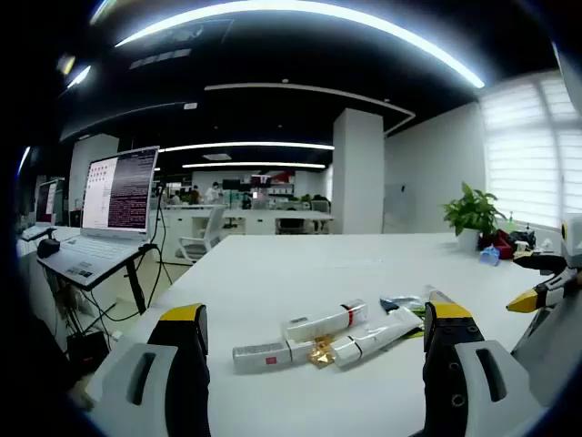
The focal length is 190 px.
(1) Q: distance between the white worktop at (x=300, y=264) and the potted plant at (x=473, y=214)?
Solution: 0.88 m.
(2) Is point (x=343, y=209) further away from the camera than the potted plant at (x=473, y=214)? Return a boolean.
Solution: True
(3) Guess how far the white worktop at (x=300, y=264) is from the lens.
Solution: 0.68 m.
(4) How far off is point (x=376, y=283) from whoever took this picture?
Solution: 0.51 m.
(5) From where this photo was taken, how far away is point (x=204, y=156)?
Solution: 4.45 m.
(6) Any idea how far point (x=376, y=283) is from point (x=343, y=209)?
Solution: 2.53 m.
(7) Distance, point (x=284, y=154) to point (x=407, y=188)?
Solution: 3.19 m.
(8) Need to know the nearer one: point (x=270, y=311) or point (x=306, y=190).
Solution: Point (x=270, y=311).
